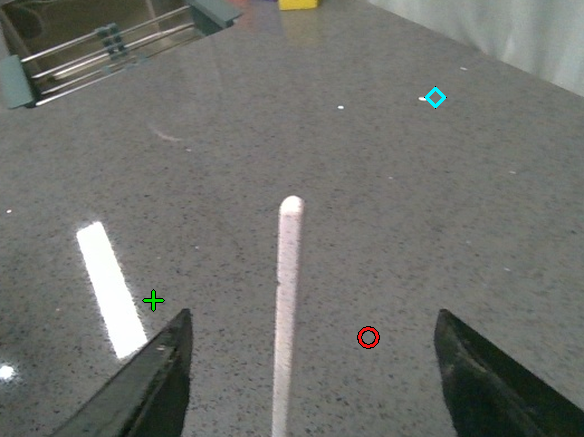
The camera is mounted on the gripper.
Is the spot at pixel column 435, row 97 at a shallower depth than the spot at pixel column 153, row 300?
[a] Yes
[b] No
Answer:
[b] No
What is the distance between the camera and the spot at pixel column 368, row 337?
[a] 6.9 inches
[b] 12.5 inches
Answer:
[b] 12.5 inches
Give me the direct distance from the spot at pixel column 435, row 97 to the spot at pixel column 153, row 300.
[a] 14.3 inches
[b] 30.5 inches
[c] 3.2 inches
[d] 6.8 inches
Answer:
[a] 14.3 inches
